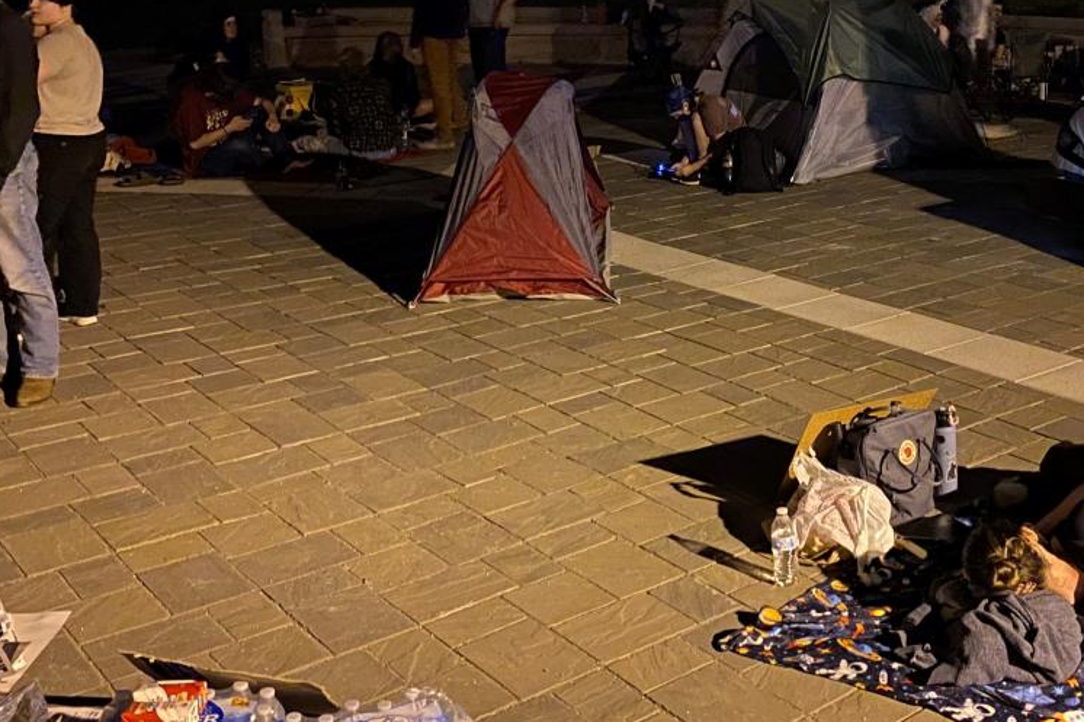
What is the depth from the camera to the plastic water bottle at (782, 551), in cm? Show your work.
Edges: (780, 506), (787, 586)
Physical size across the line of sight ≈ 26.6 cm
Size in pixels = √((787 − 780)² + (586 − 506)²) = 80 px
Focal length ≈ 1390 px
Depth = focal length × physical size / size in pixels = 1390 × 26.6 / 80 = 462.2 cm
